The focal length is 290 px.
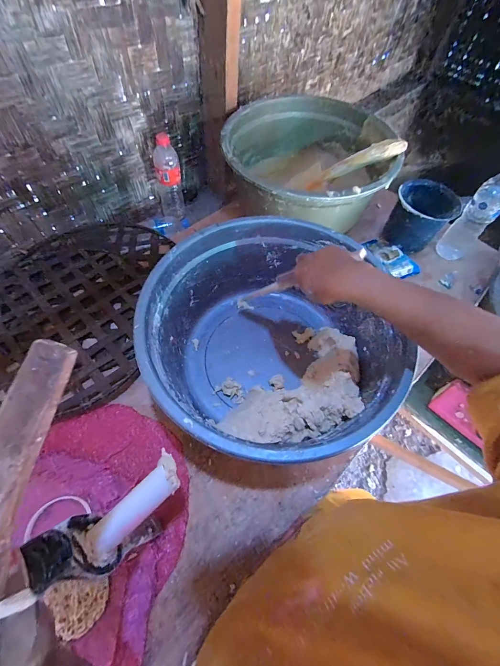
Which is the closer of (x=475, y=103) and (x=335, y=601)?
(x=335, y=601)

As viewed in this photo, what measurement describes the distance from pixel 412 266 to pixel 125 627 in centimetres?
84.6

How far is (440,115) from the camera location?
1.662 m

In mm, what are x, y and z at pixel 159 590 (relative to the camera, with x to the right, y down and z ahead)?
(-129, 368, 416)

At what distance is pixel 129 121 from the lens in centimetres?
70.4

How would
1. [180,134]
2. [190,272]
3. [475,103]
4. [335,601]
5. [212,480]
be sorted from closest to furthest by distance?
[335,601] < [212,480] < [190,272] < [180,134] < [475,103]

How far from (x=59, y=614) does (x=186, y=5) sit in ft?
3.614

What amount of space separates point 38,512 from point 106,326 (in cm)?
33.4

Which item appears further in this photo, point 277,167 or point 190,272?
point 277,167

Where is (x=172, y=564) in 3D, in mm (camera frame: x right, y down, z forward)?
(-114, 342, 431)

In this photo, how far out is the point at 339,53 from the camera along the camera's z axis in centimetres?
102.7

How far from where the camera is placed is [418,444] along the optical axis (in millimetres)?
1437

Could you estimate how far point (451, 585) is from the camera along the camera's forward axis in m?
0.208

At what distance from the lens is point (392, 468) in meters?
1.390

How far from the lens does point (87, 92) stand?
611 mm

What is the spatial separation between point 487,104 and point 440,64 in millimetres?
323

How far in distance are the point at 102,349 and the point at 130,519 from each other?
373 mm

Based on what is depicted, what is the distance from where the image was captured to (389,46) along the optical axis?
4.124 feet

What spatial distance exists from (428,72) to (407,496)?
2.096 meters

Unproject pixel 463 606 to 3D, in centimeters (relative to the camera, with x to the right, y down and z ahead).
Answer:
(14.5, 18.5, 19.7)

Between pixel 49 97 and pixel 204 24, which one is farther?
pixel 204 24

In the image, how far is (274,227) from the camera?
558 millimetres

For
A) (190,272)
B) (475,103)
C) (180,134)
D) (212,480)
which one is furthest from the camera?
(475,103)
